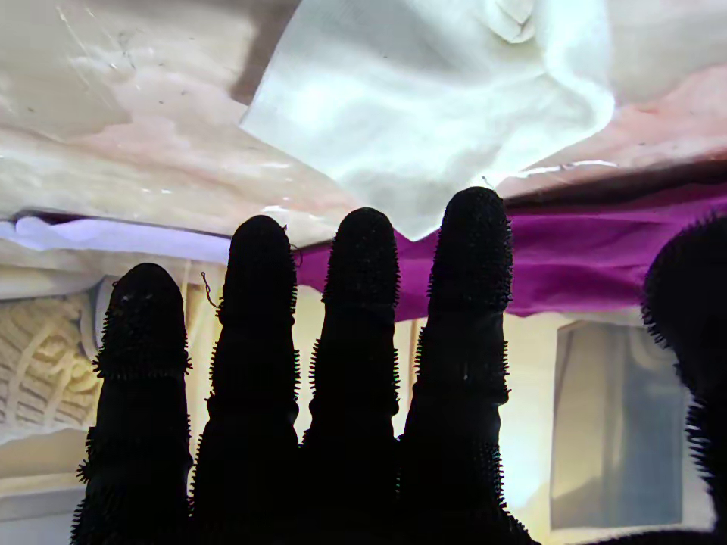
1. So which is further, the surface at (280, 47) or the surface at (175, 236)? Answer in a sentence.
The surface at (175, 236) is the farther one.
2. I'm trying to tell which is farther from the camera, the surface at (46, 176) or the surface at (62, 434). Answer in a sentence.
The surface at (62, 434) is more distant.
3. How far off is the surface at (411, 293) from whoever took this picture? Tell me briefly.
About 16.2 inches from the camera.
4. I want to know how far the surface at (542, 247) is from the surface at (20, 156). Tell me briefly.
Straight line: 10.4 inches.
5. Identify the one closer to the camera: the surface at (20, 156) or the surface at (542, 247). Answer in a sentence.
The surface at (20, 156) is in front.
